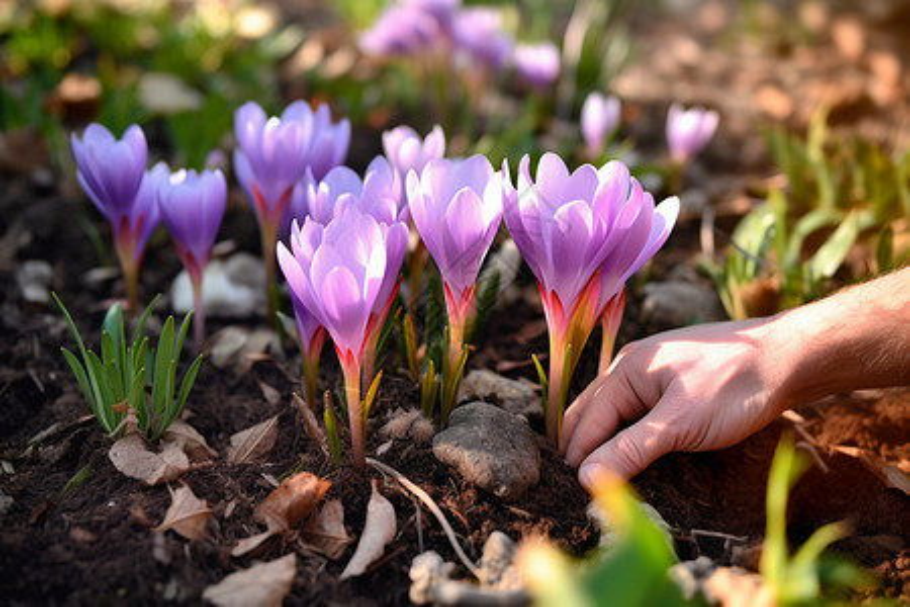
| the small stone seen at <490, 450> grasp width | 47 mm. |
| line length the twig seen at <431, 508> to the purple crocus flower seen at <575, 251> | 129 mm. |
| length (the purple crocus flower seen at <575, 251>) | 121 mm. |
